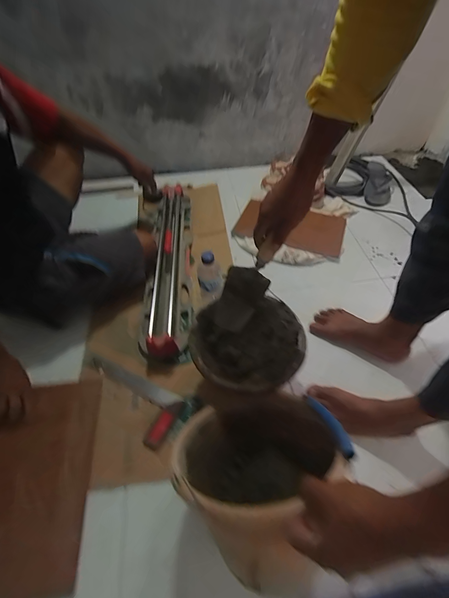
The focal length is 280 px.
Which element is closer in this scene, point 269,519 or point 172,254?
point 269,519

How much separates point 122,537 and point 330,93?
0.814 metres

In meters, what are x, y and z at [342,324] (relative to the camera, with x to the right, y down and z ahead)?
(0.330, 0.071, 0.796)

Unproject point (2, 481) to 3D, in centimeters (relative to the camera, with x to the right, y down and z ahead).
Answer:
(-43.2, 35.6, 55.4)

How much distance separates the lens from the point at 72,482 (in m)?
0.626

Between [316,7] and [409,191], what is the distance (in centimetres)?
80.3

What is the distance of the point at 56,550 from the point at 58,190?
3.092 ft

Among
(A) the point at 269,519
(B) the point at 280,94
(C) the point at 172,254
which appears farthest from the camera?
(B) the point at 280,94

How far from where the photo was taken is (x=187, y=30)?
1064mm

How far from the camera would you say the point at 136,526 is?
0.553 metres

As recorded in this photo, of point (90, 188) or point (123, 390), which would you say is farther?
point (90, 188)

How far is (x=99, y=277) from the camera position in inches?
30.62

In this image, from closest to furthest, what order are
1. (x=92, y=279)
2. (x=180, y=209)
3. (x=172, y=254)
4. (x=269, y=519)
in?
(x=269, y=519) < (x=92, y=279) < (x=172, y=254) < (x=180, y=209)

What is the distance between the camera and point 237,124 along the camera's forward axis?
4.248 feet

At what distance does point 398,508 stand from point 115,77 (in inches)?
58.58

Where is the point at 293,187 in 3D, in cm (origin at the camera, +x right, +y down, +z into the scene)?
(10.9, -17.7, 45.0)

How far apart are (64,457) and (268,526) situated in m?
0.506

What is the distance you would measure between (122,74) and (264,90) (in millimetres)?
580

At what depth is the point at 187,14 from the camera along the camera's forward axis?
1.039 metres

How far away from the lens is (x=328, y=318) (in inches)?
32.84

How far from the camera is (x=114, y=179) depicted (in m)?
1.301

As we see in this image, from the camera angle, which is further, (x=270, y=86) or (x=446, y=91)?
(x=446, y=91)

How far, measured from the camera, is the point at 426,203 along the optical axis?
1224 millimetres
